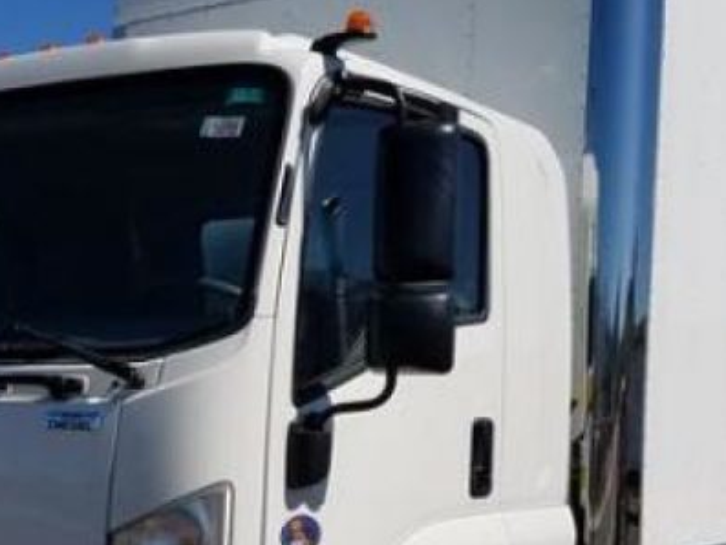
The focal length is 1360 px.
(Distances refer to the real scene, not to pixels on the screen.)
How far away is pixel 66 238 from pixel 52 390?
503 mm

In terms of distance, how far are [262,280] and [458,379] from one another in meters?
0.80

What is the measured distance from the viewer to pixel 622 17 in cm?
447

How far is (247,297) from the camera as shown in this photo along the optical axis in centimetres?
314

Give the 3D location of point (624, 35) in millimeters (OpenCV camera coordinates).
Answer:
(819, -738, 4464)

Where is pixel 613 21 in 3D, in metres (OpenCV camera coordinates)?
(0.78, -0.78, 4.47)

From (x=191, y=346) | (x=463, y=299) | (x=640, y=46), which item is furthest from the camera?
(x=640, y=46)

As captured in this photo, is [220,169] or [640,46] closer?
[220,169]

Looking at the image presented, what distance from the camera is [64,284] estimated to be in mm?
3446

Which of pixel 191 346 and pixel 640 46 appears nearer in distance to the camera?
pixel 191 346

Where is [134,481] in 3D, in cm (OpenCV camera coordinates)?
(-51, 47, 299)

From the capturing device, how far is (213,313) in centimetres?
317

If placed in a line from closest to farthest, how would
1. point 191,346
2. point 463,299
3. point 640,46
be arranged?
point 191,346 → point 463,299 → point 640,46

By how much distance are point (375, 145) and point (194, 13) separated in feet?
7.24

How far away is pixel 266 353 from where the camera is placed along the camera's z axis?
3101 millimetres

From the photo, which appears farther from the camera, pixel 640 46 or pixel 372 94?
pixel 640 46

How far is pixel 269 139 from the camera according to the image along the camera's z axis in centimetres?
331

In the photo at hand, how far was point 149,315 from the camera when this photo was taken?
3.26 meters

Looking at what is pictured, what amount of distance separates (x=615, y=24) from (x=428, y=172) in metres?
1.50

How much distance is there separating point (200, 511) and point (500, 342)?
4.08 ft

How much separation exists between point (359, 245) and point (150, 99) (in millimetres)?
661

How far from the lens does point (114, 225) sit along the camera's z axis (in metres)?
3.43

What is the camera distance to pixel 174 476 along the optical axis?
297cm
